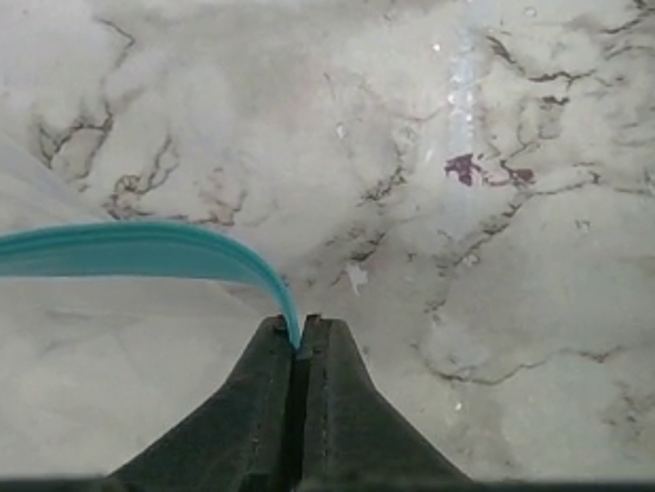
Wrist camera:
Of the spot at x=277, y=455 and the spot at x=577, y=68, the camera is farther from the spot at x=577, y=68.
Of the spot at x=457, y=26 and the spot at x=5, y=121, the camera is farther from the spot at x=5, y=121.
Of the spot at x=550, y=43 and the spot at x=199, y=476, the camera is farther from the spot at x=550, y=43.
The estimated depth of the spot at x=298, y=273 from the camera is 26.0 cm.
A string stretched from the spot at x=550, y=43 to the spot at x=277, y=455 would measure 17.4 cm.
